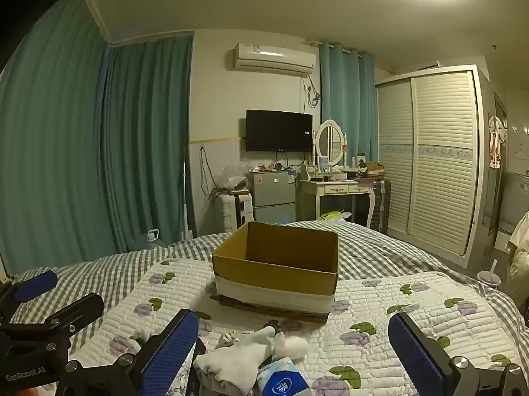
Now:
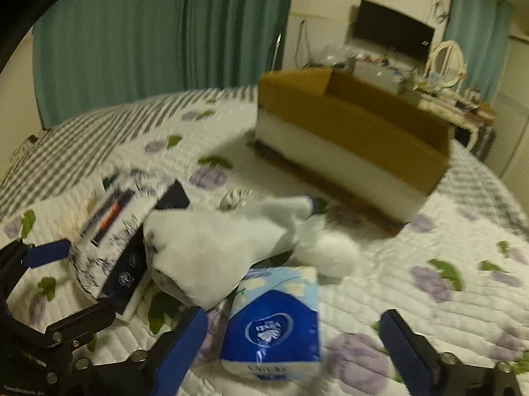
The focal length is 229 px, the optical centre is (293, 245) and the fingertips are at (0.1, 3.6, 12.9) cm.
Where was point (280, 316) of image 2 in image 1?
[284, 380]
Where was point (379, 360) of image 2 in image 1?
[341, 383]
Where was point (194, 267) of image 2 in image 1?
[238, 374]
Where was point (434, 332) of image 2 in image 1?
[366, 360]
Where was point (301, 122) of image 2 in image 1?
[247, 281]
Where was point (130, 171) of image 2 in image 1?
[149, 335]
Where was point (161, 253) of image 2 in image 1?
[220, 373]
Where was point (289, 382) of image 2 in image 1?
out of view
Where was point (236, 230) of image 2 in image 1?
[245, 353]
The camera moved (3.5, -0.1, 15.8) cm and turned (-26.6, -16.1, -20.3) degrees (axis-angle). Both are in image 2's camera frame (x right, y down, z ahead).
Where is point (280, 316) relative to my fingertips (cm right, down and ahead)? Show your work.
Match in image 1: (284, 380)
Lens distortion: too large to triangulate
Depth: about 11.8 cm
Right of the camera = (x - centre x) * depth / focal length = (280 - 293) * 11.8 / 229 = -0.7 cm
Down from the camera = (y - centre y) * depth / focal length = (316 - 245) * 11.8 / 229 = 3.7 cm
From the fingertips = (right, down, depth) - fingertips = (-0.7, 3.7, 11.8) - (0.1, 3.6, 12.9) = (-0.8, 0.1, -1.1) cm
Would closing now pinch that exact spot? yes
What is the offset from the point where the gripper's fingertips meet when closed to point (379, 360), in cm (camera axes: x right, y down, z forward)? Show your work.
Match in image 1: (341, 383)
Lens distortion: too large to triangulate
Depth: about 13.1 cm
Right of the camera: about 5.7 cm
Down from the camera: about 7.7 cm
From the fingertips = (right, down, depth) - fingertips = (5.7, 7.7, 13.1) - (0.1, 3.6, 12.9) = (5.6, 4.1, 0.2) cm
Would closing now pinch that exact spot? no
